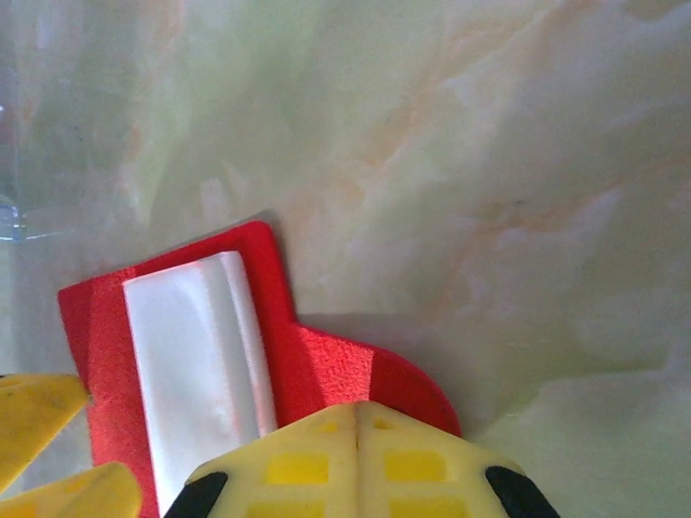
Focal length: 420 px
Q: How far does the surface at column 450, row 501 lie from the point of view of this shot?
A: That's 58 mm.
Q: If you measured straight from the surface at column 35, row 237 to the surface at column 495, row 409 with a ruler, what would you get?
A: Best guess: 270 mm.
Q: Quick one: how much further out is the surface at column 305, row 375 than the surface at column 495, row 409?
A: By about 28 mm.
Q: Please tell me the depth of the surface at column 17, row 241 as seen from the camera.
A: The camera is 264 mm from the surface at column 17, row 241.
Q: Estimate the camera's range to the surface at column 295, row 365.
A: That's 112 mm.
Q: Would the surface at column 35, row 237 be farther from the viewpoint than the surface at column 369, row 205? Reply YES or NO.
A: YES
